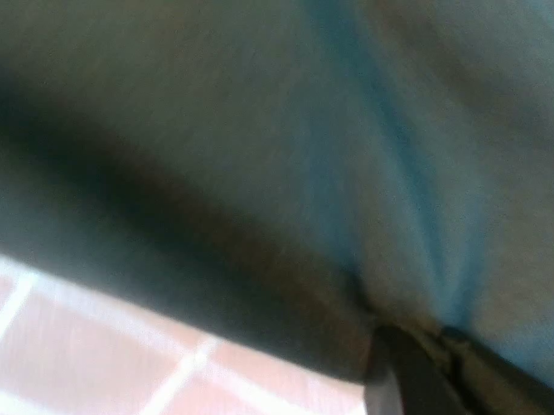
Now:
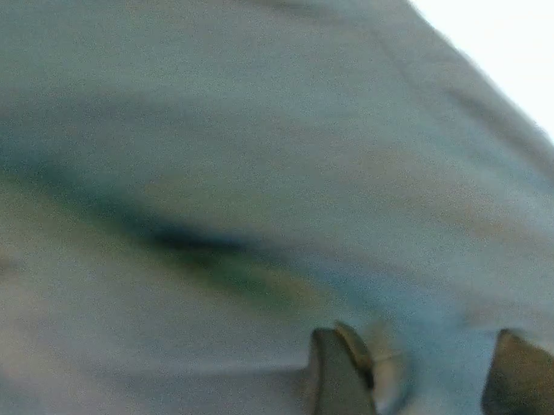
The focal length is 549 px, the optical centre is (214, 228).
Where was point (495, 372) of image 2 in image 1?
on the gripper
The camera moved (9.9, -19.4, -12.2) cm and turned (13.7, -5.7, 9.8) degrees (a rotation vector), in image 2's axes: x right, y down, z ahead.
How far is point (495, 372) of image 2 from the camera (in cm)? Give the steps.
In image 1: it moves with the camera, so can't triangulate
Depth ≈ 10.1 cm
